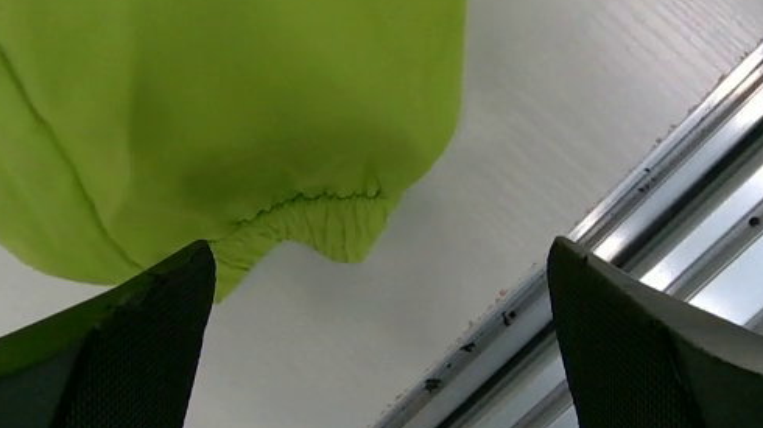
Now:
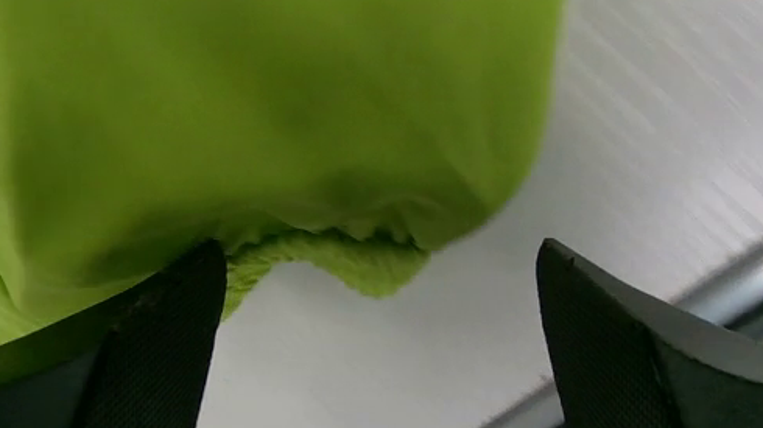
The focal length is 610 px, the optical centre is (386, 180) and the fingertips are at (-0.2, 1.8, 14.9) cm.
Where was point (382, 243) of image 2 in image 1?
[359, 199]
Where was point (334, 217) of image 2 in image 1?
[326, 178]
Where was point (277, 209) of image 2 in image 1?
[293, 168]
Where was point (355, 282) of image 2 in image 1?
[333, 250]
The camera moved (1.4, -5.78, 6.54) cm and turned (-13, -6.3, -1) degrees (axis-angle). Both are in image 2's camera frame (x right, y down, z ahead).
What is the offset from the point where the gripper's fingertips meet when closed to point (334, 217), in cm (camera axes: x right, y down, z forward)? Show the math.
In image 1: (326, 178)
Lens distortion: small
Corrected for the turn = (326, 178) rotated by (13, 6.3, 1) degrees = (394, 37)
Disparity in y = 37 − 217 = -180 px
Pixels from centre = 37 − 180 = -143 px
Depth = (focal length × move down − pixels from centre × move ahead) / disparity = (610 × (-5.78) − (-143) × 6.54) / (-180) = (-3525.8 − (-935.22)) / (-180) = -2590.58 / (-180) = 14.4 cm
Right of the camera = (x − centre x) × depth / focal length = (334 − 386) × 14.4 / 610 = -1.2 cm
Down from the camera = (y − centre y) × depth / focal length = (217 − 180) × 14.4 / 610 = 0.9 cm
From the fingertips = (right, down, depth) − fingertips = (-1.2, 0.9, 14.4) − (-0.2, 1.8, 14.9) = (-1.0, -0.9, -0.5) cm
Between the fingers? maybe
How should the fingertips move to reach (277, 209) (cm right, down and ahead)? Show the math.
In image 1: (293, 168)
Lens distortion: small
Corrected for the turn = (293, 168) rotated by (13, 6.3, 1) degrees = (361, 26)
Disparity in y = 26 − 209 = -183 px
Pixels from centre = 26 − 180 = -154 px
Depth = (focal length × move down − pixels from centre × move ahead) / disparity = (610 × (-5.78) − (-154) × 6.54) / (-183) = (-3525.8 − (-1007.16)) / (-183) = -2518.64 / (-183) = 13.8 cm
Right of the camera = (x − centre x) × depth / focal length = (277 − 386) × 13.8 / 610 = -2.5 cm
Down from the camera = (y − centre y) × depth / focal length = (209 − 180) × 13.8 / 610 = 0.7 cm
From the fingertips = (right, down, depth) − fingertips = (-2.5, 0.7, 13.8) − (-0.2, 1.8, 14.9) = (-2.3, -1.1, -1.1) cm
Between the fingers? maybe
